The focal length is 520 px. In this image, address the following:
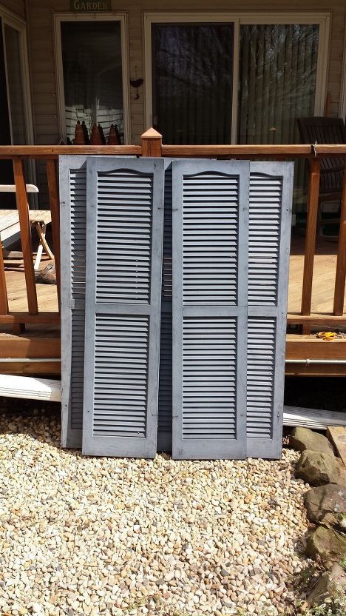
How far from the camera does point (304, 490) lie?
2570 millimetres

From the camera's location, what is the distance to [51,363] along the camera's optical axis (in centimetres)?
304

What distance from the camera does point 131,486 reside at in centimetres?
258

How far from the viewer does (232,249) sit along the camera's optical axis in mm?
2631

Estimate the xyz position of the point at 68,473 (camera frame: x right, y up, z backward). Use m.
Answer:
(-0.54, -0.85, -2.68)

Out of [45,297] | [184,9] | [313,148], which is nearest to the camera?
[313,148]

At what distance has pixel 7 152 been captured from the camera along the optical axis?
271 cm

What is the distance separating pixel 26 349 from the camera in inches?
120

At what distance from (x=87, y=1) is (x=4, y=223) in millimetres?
3028

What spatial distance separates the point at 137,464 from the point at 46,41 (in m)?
5.03

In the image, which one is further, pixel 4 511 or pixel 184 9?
pixel 184 9

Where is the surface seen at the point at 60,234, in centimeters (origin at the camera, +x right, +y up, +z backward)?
(-58, 38, -268)

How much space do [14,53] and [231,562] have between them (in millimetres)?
5641

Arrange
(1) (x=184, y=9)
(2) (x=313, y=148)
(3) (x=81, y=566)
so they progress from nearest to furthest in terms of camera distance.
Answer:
1. (3) (x=81, y=566)
2. (2) (x=313, y=148)
3. (1) (x=184, y=9)

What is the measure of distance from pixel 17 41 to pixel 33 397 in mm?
4500

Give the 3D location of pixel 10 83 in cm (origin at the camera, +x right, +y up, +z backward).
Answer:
(-179, 247, -574)

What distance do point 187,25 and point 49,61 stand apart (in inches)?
62.7

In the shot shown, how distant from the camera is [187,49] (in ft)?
19.5

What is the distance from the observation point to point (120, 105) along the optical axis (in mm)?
6020

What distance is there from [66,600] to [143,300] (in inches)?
54.1

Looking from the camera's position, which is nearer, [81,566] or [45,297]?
[81,566]

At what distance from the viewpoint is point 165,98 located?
6086 millimetres

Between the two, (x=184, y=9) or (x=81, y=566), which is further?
(x=184, y=9)
